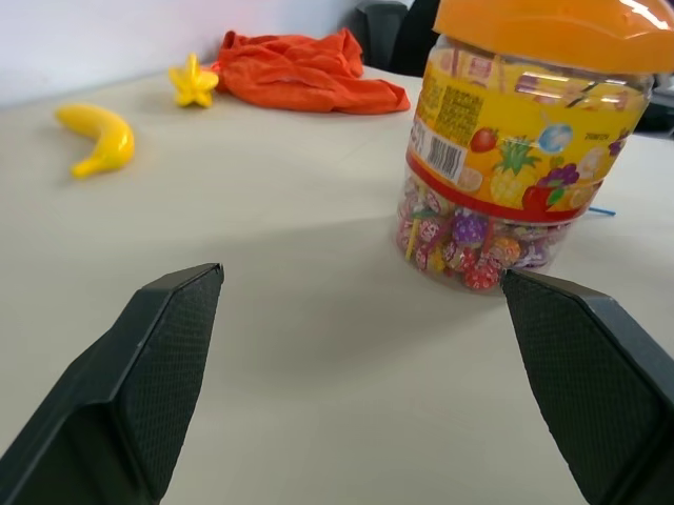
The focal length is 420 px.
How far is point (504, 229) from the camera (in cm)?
26.6
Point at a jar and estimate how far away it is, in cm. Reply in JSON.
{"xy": [534, 97], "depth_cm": 21.8}
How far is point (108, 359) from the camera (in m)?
0.061
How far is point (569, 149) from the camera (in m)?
0.228
